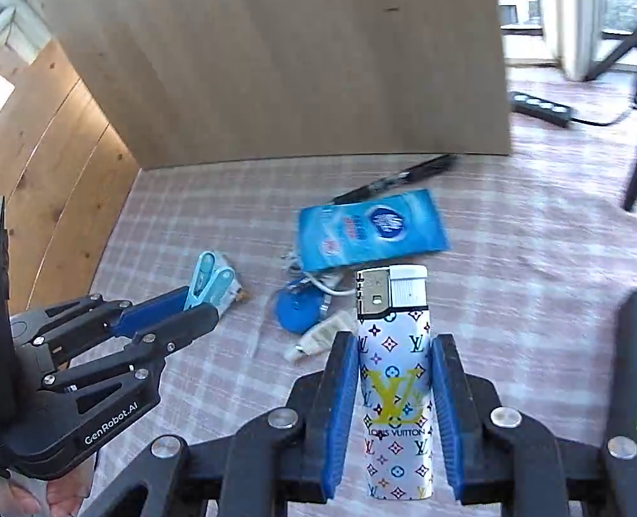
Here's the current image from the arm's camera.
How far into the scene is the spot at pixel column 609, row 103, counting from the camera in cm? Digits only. 28.8
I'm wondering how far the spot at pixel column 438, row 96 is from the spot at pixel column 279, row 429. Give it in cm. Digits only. 30.1
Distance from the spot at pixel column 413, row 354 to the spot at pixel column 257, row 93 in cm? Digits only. 34.0
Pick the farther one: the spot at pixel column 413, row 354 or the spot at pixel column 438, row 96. spot at pixel column 438, row 96
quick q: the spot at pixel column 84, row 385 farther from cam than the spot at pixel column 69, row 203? No.
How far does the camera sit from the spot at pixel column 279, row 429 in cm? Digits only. 7.7
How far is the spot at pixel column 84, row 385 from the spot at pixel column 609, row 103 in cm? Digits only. 46.9
